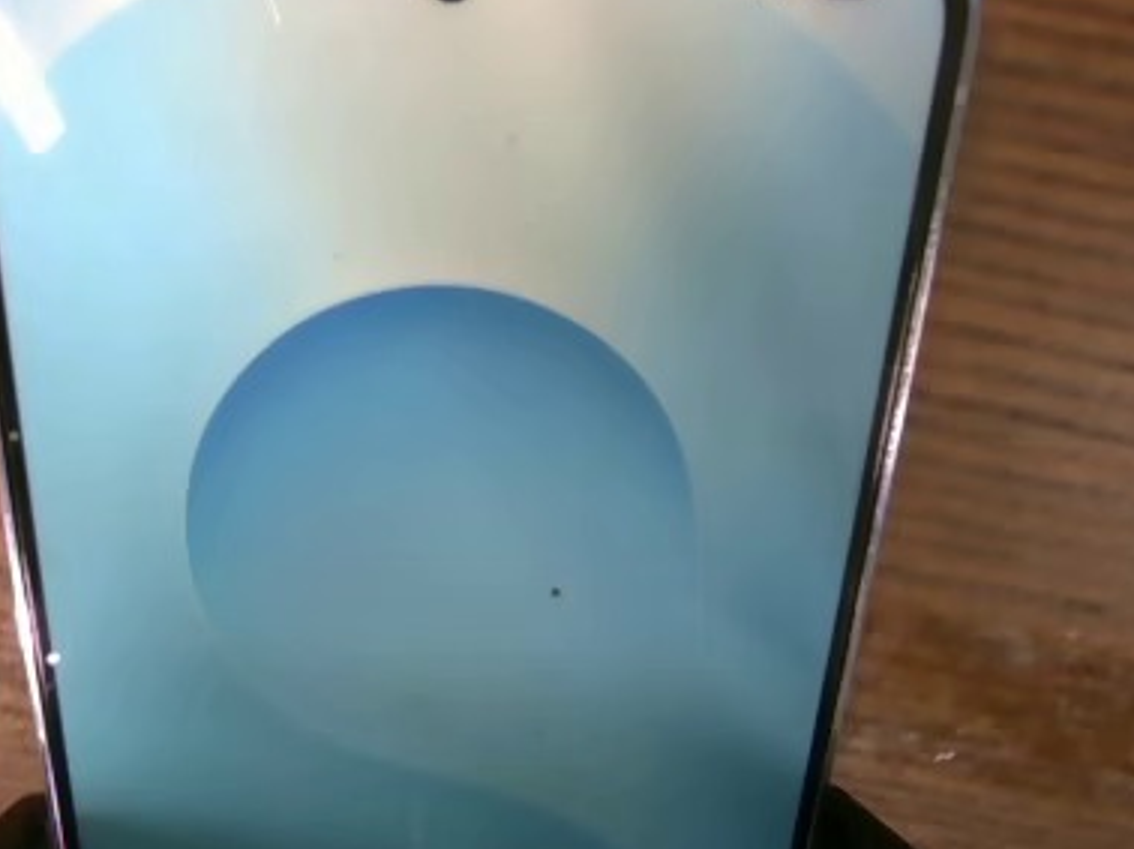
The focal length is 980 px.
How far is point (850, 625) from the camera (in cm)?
8.5
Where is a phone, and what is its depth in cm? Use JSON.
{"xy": [451, 232], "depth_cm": 7.1}
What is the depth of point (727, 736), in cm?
8.4
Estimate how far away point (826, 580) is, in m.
0.081
